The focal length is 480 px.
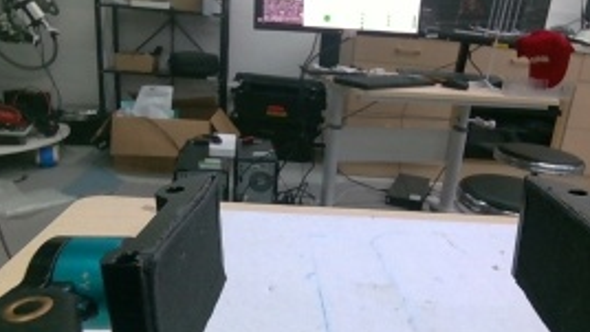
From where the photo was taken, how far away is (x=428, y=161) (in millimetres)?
2123

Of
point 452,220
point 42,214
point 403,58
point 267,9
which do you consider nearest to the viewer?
point 452,220

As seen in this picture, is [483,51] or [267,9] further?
[483,51]

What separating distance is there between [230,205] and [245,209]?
0.79 inches

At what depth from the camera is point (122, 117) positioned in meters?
2.44

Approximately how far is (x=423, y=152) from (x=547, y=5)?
0.76 metres

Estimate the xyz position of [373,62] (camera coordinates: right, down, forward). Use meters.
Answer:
(0.429, -0.562, 2.608)

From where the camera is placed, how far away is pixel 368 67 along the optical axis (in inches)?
102.70

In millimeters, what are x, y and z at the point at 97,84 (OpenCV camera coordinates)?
(-1231, -509, 3096)

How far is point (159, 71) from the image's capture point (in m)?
2.94

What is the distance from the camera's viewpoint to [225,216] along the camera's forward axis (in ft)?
1.40

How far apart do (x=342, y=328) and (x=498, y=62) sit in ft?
6.65

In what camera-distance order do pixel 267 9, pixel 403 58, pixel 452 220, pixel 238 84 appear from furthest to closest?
pixel 238 84 > pixel 403 58 > pixel 267 9 > pixel 452 220

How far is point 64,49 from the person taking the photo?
3071 mm

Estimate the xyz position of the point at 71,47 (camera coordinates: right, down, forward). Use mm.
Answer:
(-1379, -734, 3071)

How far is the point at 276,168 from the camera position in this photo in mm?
1759

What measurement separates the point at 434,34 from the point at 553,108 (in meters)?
1.33

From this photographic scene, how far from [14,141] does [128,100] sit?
719mm

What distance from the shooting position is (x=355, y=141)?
2.00 metres

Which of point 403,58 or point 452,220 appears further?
point 403,58

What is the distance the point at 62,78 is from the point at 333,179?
6.788 ft

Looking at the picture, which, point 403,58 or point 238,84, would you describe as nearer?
point 403,58

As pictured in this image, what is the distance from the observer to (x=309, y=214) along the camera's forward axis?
0.45m
